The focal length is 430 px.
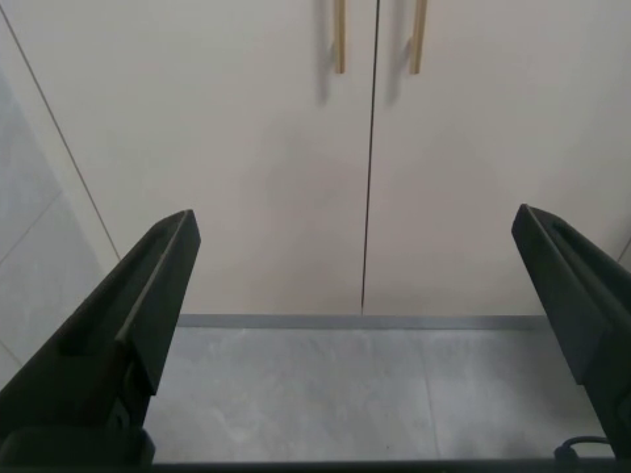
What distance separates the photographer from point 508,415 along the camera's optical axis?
77.3cm

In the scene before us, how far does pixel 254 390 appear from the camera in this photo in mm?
828

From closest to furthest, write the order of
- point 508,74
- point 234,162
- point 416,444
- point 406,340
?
point 508,74
point 234,162
point 416,444
point 406,340

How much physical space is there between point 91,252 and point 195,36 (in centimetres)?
42.0

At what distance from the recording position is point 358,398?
2.653 ft

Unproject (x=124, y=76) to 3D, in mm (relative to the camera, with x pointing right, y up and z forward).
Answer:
(-232, 194, 528)

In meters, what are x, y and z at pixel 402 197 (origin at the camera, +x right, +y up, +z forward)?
(0.130, 0.057, 0.631)

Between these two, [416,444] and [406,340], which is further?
[406,340]

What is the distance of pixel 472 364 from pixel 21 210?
0.805 metres

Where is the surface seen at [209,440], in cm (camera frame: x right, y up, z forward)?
(-18.7, -36.3, 75.8)

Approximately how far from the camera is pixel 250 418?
787mm

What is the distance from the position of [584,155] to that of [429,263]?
0.910 feet

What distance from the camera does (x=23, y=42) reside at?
50.3 cm

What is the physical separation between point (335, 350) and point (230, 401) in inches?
8.98

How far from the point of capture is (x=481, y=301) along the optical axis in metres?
0.780

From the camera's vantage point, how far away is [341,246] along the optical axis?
70.4 centimetres

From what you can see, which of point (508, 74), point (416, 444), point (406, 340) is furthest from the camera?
point (406, 340)

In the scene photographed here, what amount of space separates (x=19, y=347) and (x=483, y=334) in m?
0.810

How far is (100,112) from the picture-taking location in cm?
55.9

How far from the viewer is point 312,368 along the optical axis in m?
0.855

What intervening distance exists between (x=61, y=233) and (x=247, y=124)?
33.4cm

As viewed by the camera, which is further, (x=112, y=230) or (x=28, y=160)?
(x=112, y=230)

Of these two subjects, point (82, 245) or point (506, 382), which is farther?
point (506, 382)
